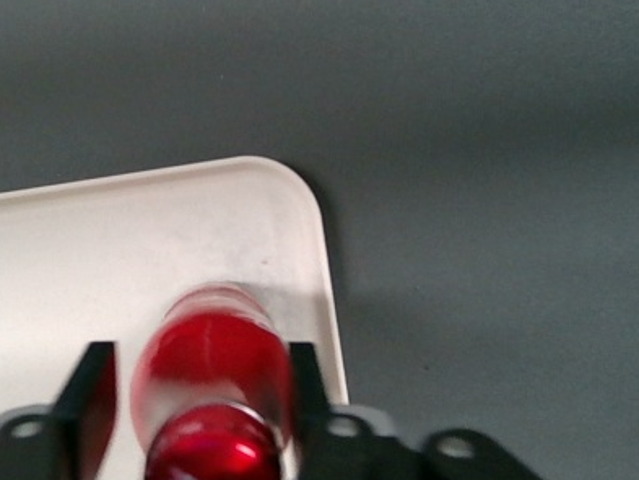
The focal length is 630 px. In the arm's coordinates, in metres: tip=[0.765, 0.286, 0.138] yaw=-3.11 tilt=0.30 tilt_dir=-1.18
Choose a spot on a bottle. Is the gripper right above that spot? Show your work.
Bottle: pixel (210, 378)
Going straight down, the gripper lands at: (192, 375)
Offset right in the picture ≈ 0.007 m
Offset up in the picture ≈ 0.002 m
Picture right, in the arm's axes = (cos(yaw), sin(yaw)) = (cos(-3.11), sin(-3.11)) = (-1.000, -0.032)
Picture up, in the arm's axes = (-sin(yaw), cos(yaw)) = (0.032, -1.000)
Move = offset right * picture right + offset up * picture up = 0.007 * (-1.000, -0.032) + 0.002 * (0.032, -1.000) = (-0.007, -0.002) m
Target = tip + move = (0.765, 0.286) + (-0.007, -0.002) = (0.758, 0.284) m
Distance to move = sqrt((-0.007)^2 + (-0.002)^2) = 0.007 m
Lined up (within 0.02 m)? 0.007 < 0.02, so yes
